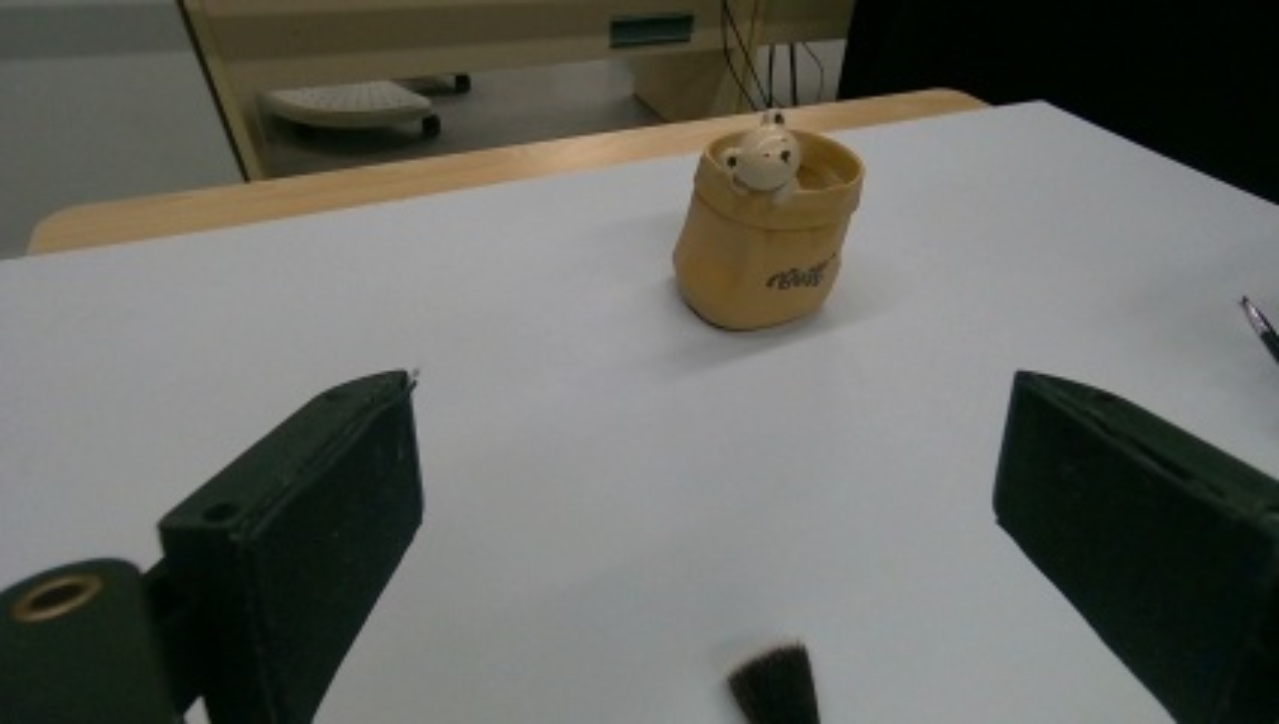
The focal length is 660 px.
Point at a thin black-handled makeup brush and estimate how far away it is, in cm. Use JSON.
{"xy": [770, 683], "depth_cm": 19.8}
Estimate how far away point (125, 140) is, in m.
1.154
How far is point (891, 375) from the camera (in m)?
0.316
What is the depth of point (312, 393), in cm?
28.3
